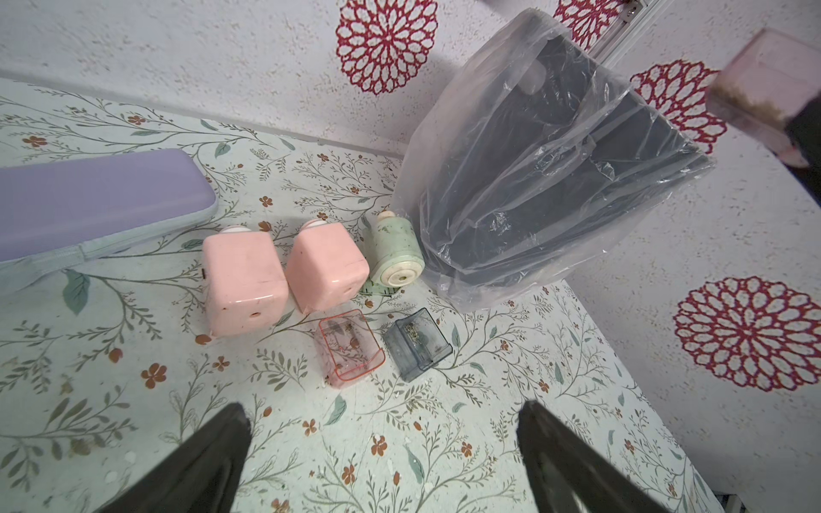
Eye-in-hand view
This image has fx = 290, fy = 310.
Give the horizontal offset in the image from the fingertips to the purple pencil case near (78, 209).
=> Left by 24.0 cm
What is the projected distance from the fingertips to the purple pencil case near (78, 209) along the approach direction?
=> About 14.9 cm
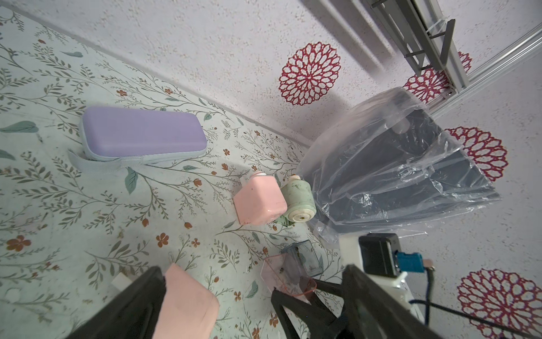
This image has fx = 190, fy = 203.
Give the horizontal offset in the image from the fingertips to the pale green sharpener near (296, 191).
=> Right by 7.0 cm
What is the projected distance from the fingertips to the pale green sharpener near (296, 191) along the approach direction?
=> About 22.9 cm
